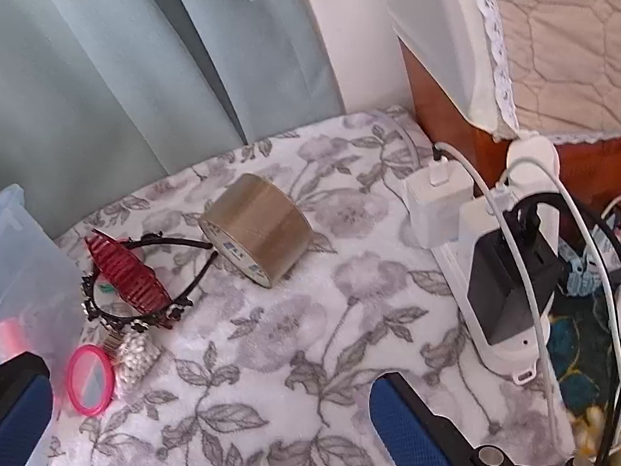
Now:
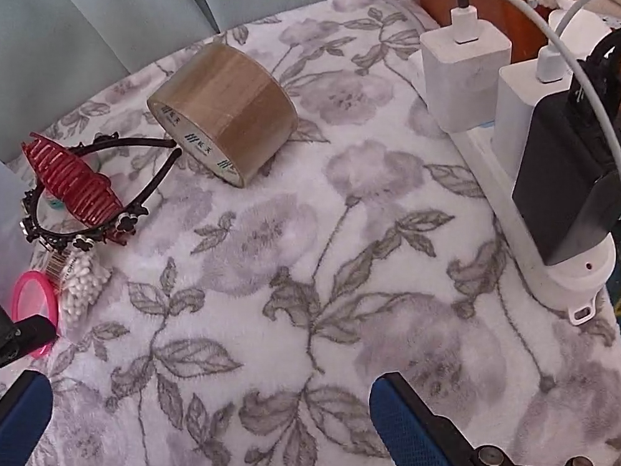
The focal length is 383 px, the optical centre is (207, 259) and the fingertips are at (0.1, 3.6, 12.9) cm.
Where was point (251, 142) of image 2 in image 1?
[278, 256]
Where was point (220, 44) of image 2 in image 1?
[253, 170]
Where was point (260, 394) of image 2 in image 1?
[283, 443]
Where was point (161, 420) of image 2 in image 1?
[204, 464]
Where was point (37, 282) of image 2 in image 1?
[95, 355]
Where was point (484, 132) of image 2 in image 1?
[452, 246]
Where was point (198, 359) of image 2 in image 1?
[235, 418]
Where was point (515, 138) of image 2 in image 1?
[469, 256]
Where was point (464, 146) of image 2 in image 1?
[438, 255]
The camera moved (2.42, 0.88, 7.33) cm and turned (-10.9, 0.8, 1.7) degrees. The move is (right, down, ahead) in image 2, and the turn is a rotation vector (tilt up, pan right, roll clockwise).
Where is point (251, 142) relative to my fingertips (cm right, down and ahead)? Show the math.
Match in image 1: (278, 256)
Lens distortion: too large to triangulate
Estimated depth ~ 21.3 cm
Right of the camera ~ 2.6 cm
Down from the camera ~ -6.7 cm
Offset = (right, down, depth) - fingertips = (2.6, -6.7, 21.3) - (0.1, 3.6, 12.9) = (2.5, -10.3, 8.4) cm
Would closing now pinch that exact spot? no
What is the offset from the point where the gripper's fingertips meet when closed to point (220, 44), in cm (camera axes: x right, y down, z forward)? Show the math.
Match in image 1: (253, 170)
Lens distortion: too large to triangulate
Estimated depth ~ 20.6 cm
Right of the camera ~ 0.8 cm
Down from the camera ~ -13.0 cm
Offset = (right, down, depth) - fingertips = (0.8, -13.0, 20.6) - (0.1, 3.6, 12.9) = (0.7, -16.6, 7.7) cm
Would closing now pinch that exact spot? no
